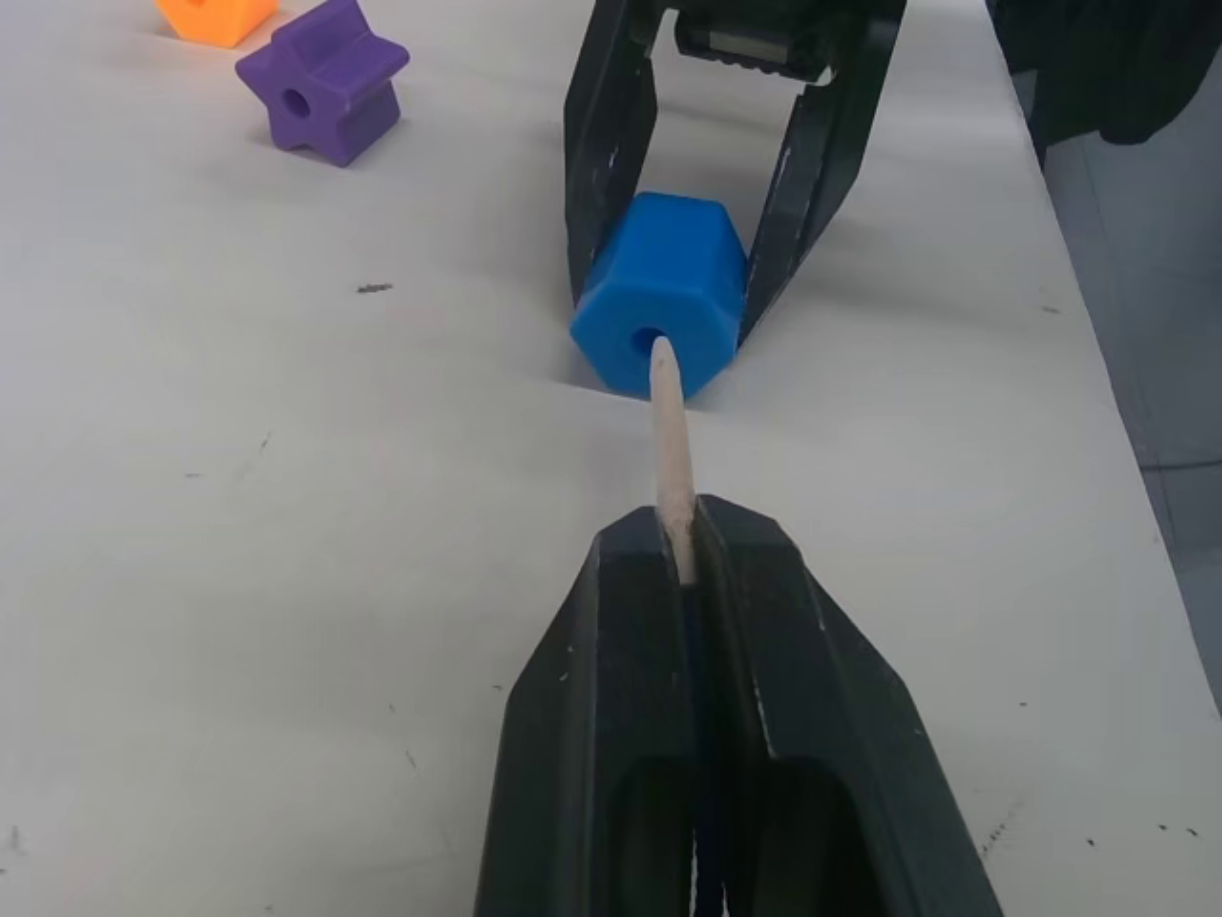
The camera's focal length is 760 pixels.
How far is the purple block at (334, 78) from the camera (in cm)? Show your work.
Actual span: about 3.7 cm
Endpoints: (272, 131), (382, 39)
Span in the image = sqrt((382 - 272)^2 + (131 - 39)^2) = 143 px
Depth = focal length * actual span / span in the image = 760 * 3.7 / 143 = 19.7 cm
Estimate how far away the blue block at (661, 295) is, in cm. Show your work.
Actual span: about 2.9 cm
Endpoints: (587, 281), (741, 311)
Span in the image = sqrt((741 - 587)^2 + (311 - 281)^2) = 157 px
Depth = focal length * actual span / span in the image = 760 * 2.9 / 157 = 14.0 cm
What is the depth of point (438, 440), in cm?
14.3
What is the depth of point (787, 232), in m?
0.146
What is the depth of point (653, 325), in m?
0.136
